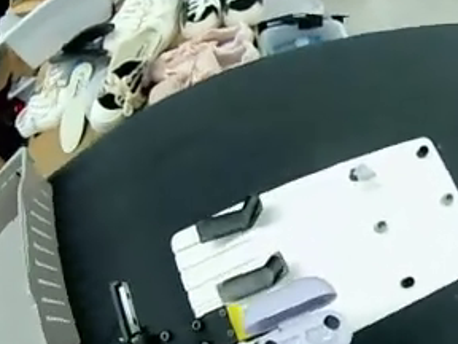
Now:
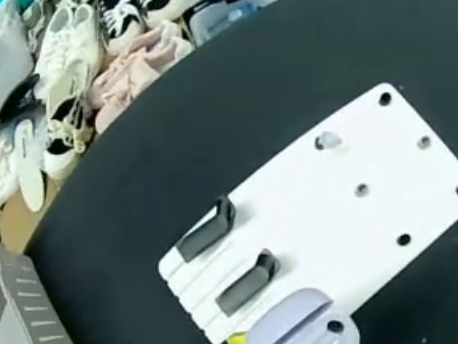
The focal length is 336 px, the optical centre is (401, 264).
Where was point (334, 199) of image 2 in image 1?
[355, 228]
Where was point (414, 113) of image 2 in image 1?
[445, 171]
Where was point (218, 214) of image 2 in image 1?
[244, 208]
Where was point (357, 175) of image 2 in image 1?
[380, 212]
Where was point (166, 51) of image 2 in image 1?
[234, 52]
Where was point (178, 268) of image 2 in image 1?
[191, 246]
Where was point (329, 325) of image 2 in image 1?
[326, 319]
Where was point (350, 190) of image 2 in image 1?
[371, 223]
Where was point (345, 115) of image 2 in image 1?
[384, 156]
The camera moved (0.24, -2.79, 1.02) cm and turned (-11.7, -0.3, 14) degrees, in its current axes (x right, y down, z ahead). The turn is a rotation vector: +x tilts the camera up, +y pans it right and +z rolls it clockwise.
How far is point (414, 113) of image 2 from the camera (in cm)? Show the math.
Same point in image 1: (445, 171)
Lens distortion: too large to triangulate
Depth by eye ≈ 32.1 cm
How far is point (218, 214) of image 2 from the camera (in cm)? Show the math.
Same point in image 1: (244, 208)
Lens distortion: too large to triangulate
Depth by eye ≈ 25.7 cm
